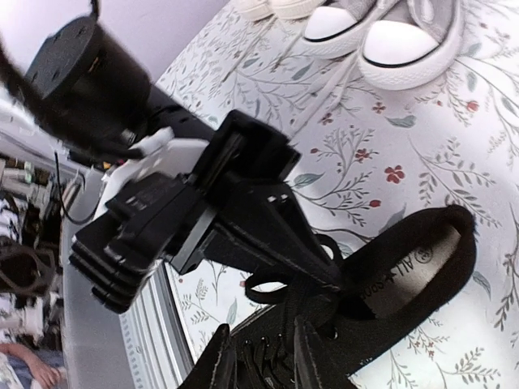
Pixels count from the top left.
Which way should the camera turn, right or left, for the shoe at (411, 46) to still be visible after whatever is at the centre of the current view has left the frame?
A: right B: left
A

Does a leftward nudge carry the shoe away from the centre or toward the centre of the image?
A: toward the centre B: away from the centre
A

